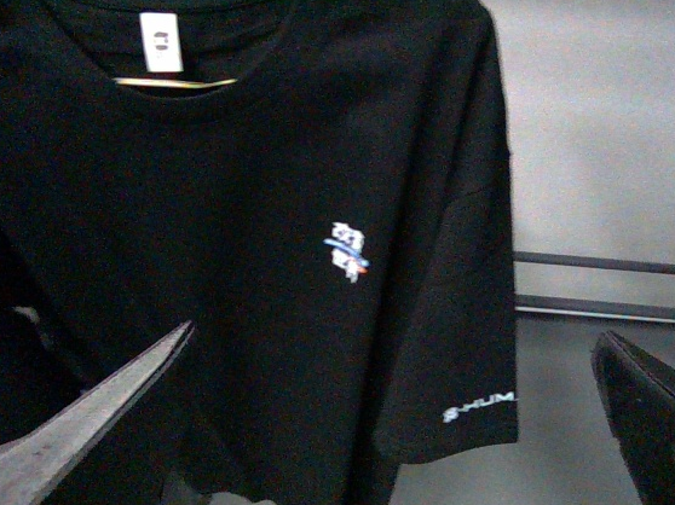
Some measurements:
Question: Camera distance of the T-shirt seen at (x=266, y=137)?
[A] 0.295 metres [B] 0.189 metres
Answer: A

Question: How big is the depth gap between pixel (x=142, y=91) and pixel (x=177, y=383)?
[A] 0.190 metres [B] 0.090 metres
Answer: A

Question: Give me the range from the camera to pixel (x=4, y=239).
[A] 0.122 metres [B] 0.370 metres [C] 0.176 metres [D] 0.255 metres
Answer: B

